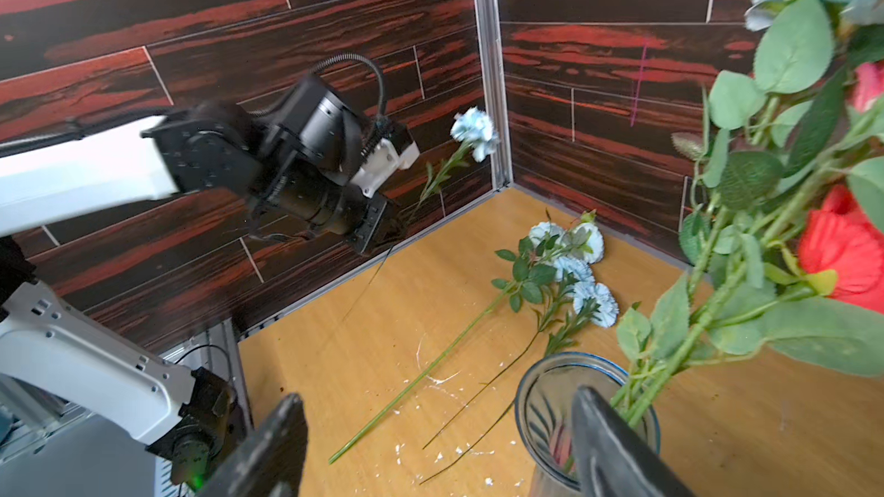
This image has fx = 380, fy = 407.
### A helper must lay a rope straight from the camera to one object. Which requires the longest rope, the vase or the red rose at (839, 244)?
(a) the red rose
(b) the vase
b

### A lid slides in horizontally and hides the vase only after hiding the red rose at (839, 244). From which side of the image does it enter: left or right?
(a) right
(b) left
a

### Scanning the photo from its left edge to its right, does the centre come after or before the red rose at (839, 244)?
(a) before
(b) after
a

### Seen from the wrist camera, if the vase were carried over to a box held by the gripper, which way would the vase move, right or left?
(a) right
(b) left
b

